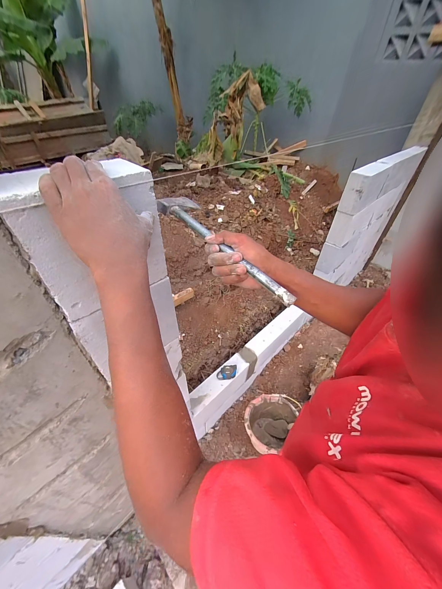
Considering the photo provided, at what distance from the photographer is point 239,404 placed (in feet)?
4.47

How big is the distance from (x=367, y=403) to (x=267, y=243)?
195.7 cm

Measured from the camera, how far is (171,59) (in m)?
1.99

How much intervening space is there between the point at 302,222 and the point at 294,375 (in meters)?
1.74

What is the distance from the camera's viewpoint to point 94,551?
0.92 meters

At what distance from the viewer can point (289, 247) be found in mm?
2308

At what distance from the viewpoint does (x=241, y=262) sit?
0.38 meters

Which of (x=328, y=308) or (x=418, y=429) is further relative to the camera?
(x=328, y=308)

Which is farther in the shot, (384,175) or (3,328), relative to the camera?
(384,175)

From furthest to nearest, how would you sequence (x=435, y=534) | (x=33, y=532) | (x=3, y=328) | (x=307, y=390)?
(x=307, y=390)
(x=33, y=532)
(x=3, y=328)
(x=435, y=534)

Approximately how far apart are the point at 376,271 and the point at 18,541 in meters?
2.97

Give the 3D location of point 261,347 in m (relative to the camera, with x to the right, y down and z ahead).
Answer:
(0.228, 0.301, 1.274)

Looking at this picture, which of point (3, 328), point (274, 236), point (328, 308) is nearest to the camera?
point (3, 328)

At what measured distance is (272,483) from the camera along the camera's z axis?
0.17 metres

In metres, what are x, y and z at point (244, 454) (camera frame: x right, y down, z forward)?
(0.123, 0.856, 1.197)

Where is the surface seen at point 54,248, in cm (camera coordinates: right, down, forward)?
(-21.8, -6.0, 29.3)

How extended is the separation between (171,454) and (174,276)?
1.42 meters

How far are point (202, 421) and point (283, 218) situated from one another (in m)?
2.02

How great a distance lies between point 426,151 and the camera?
1798 mm

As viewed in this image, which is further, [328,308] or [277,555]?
[328,308]

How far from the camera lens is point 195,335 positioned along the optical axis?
154.6 cm

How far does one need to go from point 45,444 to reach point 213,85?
2638 millimetres

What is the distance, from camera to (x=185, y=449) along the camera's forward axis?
0.22 m
